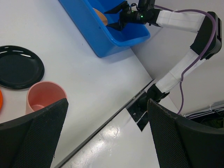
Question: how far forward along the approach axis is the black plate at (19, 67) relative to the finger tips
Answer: 22.4 centimetres

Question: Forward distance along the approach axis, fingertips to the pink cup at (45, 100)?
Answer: 12.7 centimetres

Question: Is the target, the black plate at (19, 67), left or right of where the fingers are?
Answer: Left

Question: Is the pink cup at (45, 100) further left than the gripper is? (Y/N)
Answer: Y

